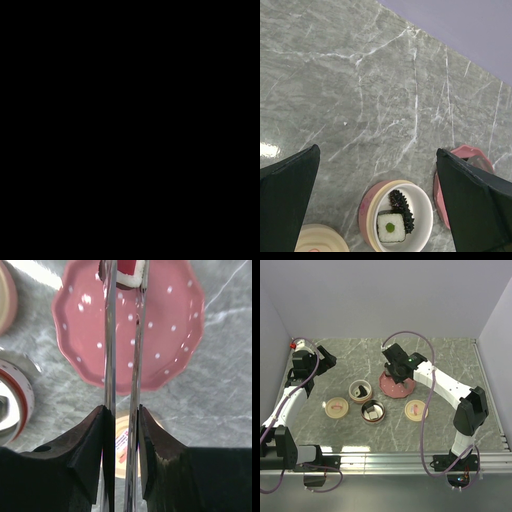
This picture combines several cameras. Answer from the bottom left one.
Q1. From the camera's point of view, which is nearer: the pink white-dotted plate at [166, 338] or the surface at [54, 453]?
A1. The closer one is the surface at [54, 453].

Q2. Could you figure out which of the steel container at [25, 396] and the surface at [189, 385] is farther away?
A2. It's the surface at [189, 385].

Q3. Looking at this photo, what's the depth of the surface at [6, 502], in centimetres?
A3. That's 3.7 cm.

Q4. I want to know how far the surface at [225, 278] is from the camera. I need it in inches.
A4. 11.3 in, roughly.

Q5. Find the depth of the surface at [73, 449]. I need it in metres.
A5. Roughly 0.075 m from the viewpoint.

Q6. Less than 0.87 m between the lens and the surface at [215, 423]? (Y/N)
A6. Y.

